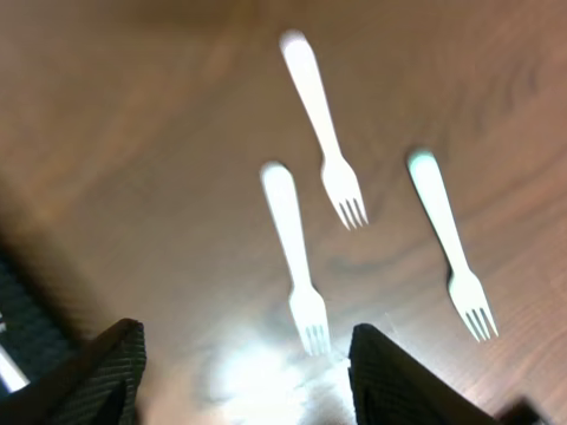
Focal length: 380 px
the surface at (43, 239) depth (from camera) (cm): 32.4
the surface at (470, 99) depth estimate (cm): 32.3
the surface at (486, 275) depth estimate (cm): 33.7
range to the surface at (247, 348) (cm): 33.8
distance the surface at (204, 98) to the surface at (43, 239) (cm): 19.3
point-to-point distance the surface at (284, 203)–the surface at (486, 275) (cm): 17.9
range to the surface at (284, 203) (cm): 32.7
